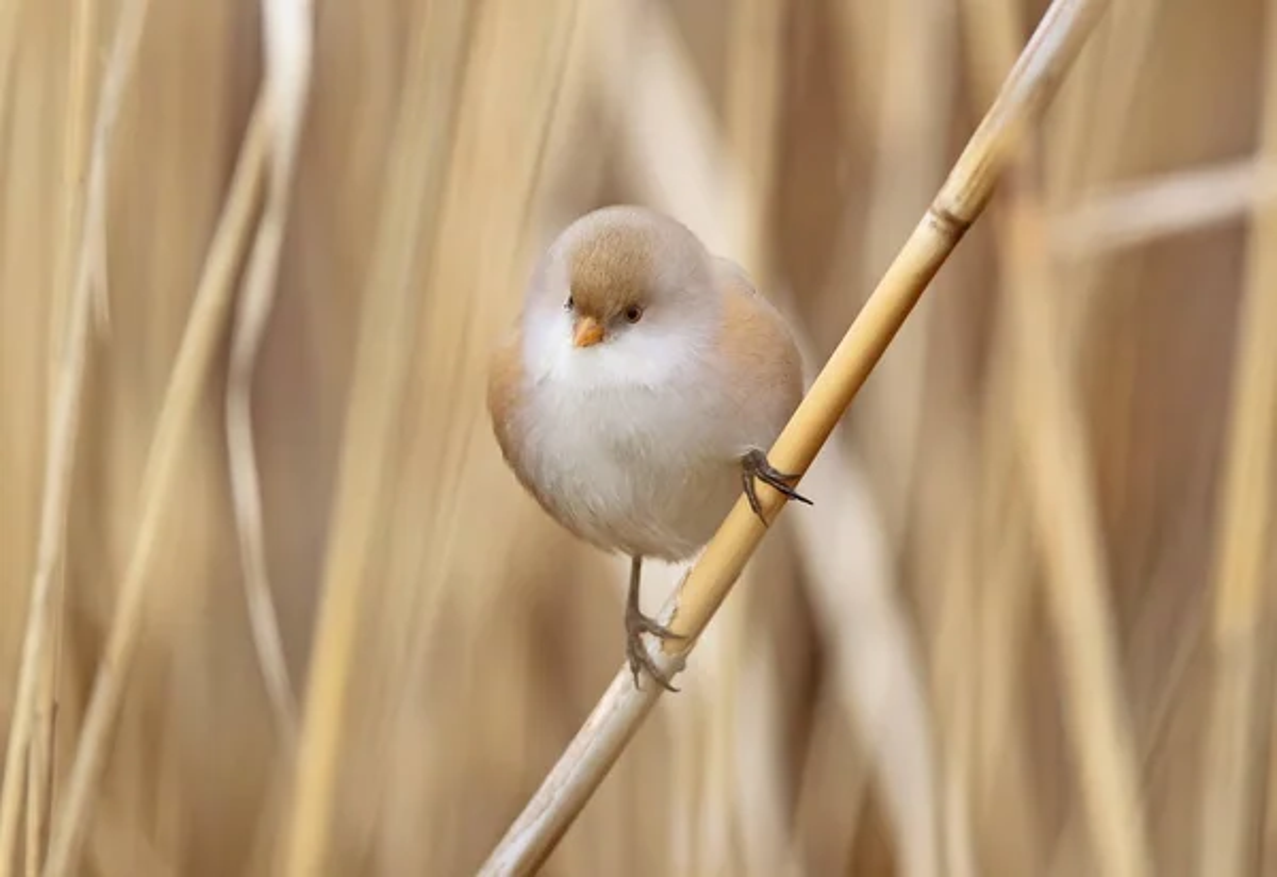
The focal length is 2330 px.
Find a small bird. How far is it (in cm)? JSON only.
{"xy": [641, 392], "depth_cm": 39.5}
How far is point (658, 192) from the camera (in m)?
0.503
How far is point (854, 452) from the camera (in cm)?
54.7
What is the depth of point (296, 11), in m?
0.403
